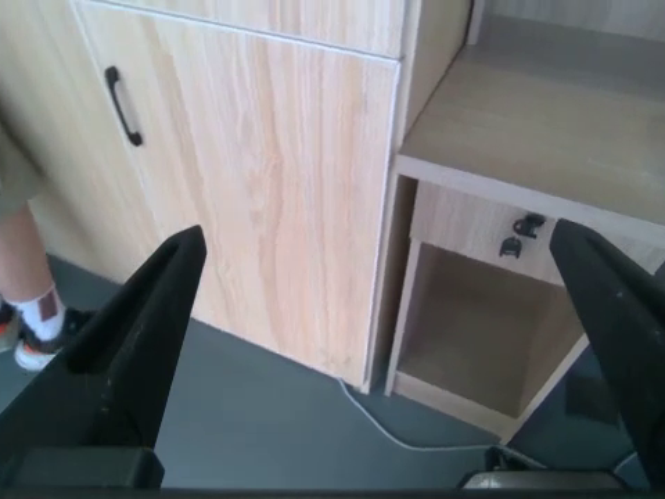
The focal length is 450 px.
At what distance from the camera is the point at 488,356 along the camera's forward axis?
38.36 inches

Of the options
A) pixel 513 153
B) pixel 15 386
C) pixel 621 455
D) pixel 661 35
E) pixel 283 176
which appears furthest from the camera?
pixel 15 386

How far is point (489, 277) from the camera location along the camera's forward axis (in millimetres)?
1099

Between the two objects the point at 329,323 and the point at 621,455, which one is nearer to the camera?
the point at 329,323

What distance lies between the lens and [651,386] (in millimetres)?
87

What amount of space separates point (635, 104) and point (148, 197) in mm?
769

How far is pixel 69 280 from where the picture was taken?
1280 millimetres

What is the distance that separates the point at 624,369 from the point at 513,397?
920 mm

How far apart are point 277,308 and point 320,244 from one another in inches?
9.48

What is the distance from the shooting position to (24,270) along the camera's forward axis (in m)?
0.901

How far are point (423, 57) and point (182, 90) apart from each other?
1.043 feet

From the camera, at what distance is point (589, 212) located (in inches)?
19.35

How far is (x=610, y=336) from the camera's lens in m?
0.103

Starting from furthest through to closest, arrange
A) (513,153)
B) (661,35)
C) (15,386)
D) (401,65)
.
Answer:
(15,386) > (661,35) > (513,153) > (401,65)

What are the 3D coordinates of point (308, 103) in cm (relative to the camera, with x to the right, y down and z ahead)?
(-2.8, -17.2, 54.8)

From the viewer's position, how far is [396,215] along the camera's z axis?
641 mm

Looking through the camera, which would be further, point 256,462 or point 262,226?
point 256,462

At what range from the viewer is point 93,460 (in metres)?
0.065

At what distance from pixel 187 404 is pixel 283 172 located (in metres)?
0.674

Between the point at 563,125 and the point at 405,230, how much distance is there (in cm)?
25.5

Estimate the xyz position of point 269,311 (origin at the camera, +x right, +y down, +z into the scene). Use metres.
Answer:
(-0.125, 0.127, 0.917)

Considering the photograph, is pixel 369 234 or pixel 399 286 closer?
pixel 369 234

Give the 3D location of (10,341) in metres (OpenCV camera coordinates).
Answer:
(-0.801, 0.229, 1.131)
